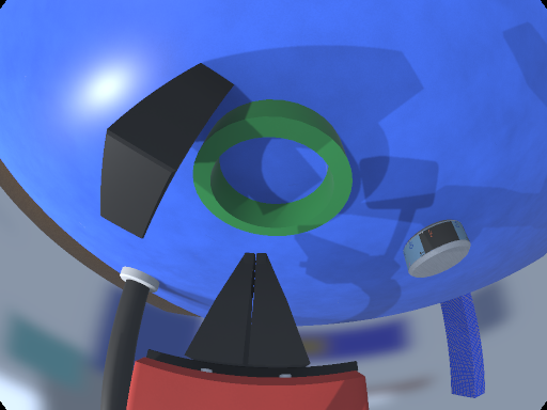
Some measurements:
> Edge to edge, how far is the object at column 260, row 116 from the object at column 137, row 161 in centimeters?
0.5
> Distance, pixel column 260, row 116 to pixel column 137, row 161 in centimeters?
6.1
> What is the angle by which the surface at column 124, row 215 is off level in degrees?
0
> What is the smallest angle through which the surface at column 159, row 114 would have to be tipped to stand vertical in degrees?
0
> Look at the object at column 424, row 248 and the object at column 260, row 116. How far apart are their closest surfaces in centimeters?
12.4
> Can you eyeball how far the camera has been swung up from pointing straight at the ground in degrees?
49
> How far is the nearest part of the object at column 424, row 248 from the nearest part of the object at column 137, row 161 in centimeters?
22.1
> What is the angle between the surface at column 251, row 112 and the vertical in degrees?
0
